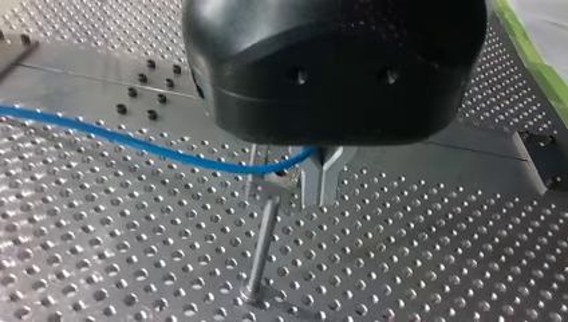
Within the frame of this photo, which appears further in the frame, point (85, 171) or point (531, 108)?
point (531, 108)

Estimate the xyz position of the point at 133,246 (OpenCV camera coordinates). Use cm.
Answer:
(-11.4, 5.6, 30.2)

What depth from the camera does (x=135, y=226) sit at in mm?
319

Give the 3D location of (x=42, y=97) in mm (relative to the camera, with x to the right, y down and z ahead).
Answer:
(-242, -72, 403)

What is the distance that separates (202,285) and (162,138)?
0.529 ft

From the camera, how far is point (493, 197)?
1.353 feet

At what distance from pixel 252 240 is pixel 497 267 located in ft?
0.689

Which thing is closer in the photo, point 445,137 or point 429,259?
point 429,259

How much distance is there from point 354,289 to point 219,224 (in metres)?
0.117

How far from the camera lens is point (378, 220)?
36.2 centimetres

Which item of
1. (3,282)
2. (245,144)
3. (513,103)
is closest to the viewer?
(3,282)

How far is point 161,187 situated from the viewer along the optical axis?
0.347 m

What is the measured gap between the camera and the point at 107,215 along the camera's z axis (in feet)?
1.044

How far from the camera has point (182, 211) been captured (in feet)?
1.091

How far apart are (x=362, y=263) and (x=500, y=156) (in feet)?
0.810

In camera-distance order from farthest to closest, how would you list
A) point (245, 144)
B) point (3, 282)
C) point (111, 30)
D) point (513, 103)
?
point (513, 103) > point (111, 30) > point (245, 144) > point (3, 282)

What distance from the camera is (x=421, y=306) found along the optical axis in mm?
310

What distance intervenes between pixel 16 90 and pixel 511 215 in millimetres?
501

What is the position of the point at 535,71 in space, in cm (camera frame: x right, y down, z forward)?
(39.0, -15.5, 64.4)

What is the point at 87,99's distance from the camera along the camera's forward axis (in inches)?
16.26

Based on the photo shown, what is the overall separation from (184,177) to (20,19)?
0.333 meters

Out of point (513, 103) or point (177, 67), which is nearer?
point (177, 67)

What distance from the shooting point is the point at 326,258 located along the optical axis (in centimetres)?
32.3
